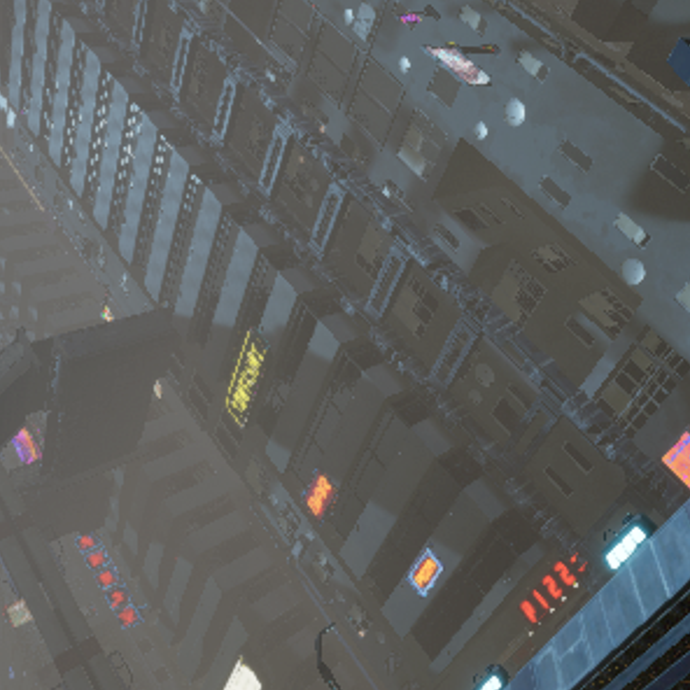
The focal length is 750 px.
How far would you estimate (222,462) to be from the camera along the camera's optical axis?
56.2m

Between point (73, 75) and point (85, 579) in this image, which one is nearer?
point (73, 75)

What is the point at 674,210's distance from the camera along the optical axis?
20.8m

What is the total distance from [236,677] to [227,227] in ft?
95.4

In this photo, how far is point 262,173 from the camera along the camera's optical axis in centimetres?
3321

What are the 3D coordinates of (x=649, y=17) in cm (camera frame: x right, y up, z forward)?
(944, 1020, 2110)

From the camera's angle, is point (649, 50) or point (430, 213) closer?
point (649, 50)

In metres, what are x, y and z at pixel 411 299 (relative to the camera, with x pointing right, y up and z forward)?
(2.87, 1.97, 30.96)

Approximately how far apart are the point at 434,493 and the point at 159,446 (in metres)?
31.7

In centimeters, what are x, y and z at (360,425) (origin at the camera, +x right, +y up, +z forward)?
(79, -310, 3079)

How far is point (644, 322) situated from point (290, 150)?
1666 cm

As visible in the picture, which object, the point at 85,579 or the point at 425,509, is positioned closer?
the point at 425,509

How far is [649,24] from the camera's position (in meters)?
21.2

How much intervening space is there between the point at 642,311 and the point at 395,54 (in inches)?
535

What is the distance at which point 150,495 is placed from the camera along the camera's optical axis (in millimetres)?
54888

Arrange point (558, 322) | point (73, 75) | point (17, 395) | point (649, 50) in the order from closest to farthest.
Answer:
point (649, 50), point (558, 322), point (17, 395), point (73, 75)

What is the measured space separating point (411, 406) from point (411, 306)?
420 cm

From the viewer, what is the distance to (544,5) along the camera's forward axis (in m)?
31.5

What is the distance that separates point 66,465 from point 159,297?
1190 cm

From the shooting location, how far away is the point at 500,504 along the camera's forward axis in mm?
27068

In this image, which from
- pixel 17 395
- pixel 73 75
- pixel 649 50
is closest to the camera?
pixel 649 50

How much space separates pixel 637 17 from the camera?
22.7 meters

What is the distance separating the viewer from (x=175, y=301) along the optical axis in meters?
40.7
